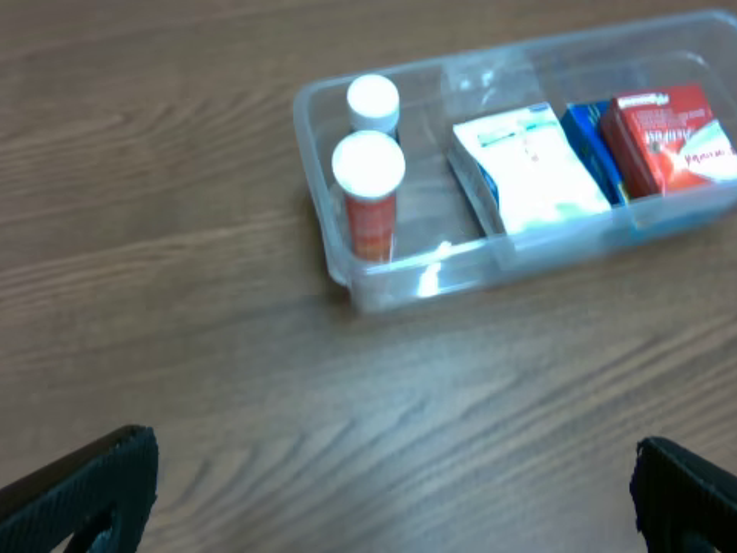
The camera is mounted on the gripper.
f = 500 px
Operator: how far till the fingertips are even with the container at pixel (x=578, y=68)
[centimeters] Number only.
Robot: 31.2
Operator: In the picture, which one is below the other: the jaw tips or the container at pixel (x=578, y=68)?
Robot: the jaw tips
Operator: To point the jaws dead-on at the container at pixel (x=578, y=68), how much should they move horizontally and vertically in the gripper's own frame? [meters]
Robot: right by 0.131, up by 0.050
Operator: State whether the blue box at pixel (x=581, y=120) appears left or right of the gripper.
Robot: right
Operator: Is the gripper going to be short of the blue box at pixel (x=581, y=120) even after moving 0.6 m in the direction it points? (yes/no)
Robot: no
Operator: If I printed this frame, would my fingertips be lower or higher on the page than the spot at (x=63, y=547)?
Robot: higher
